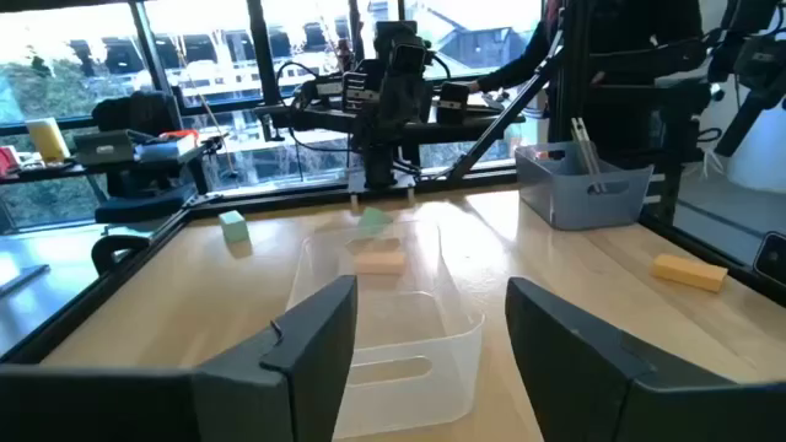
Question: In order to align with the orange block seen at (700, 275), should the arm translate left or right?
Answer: My answer: right.

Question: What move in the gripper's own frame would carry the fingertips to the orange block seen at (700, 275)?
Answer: It's 29.9 cm right, 12.9 cm down and 26.5 cm forward in the gripper's frame.

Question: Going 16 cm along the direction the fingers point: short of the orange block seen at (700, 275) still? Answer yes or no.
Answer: yes

